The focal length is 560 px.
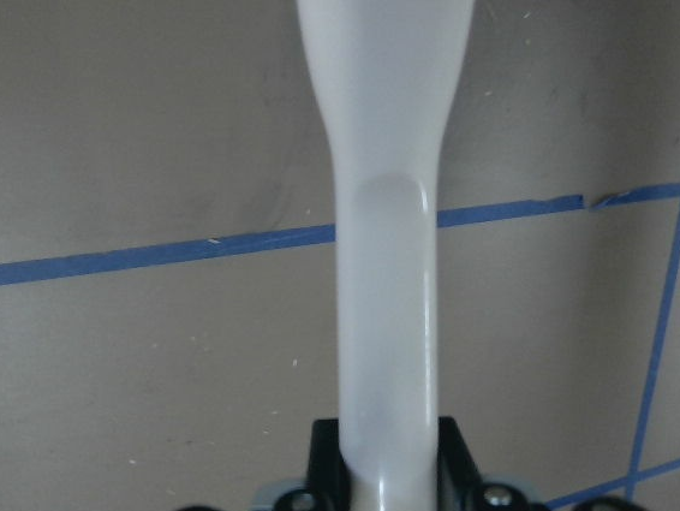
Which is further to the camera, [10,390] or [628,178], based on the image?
[628,178]

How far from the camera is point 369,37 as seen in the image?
11.9cm

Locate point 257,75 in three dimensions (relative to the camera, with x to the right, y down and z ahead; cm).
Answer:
(-3.7, -8.1, 25.1)

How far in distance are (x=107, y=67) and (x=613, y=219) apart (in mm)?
296

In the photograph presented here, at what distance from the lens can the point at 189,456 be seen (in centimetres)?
30.5

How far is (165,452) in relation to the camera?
30.0 centimetres

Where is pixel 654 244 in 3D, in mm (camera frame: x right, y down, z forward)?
(206, -7, 366)

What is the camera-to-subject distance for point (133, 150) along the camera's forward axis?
244mm

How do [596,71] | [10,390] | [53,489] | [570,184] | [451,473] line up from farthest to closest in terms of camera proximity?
[570,184] > [596,71] > [53,489] > [10,390] > [451,473]

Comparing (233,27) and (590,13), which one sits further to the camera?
(590,13)

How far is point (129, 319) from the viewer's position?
10.60 inches

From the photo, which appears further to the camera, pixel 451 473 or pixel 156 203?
pixel 156 203

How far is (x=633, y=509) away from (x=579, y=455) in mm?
347

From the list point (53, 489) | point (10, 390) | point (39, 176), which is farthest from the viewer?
point (53, 489)

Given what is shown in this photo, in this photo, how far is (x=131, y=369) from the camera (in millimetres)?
278

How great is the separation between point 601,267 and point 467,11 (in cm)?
27.6

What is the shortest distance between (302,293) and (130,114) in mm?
120

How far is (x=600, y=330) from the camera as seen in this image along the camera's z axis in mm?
377

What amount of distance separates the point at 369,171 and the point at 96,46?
16.0 centimetres

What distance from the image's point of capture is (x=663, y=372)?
413 mm

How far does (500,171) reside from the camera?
30.9 centimetres

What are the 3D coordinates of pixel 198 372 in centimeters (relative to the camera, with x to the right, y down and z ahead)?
(-7.3, 6.1, 29.0)

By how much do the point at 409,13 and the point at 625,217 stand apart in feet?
0.937
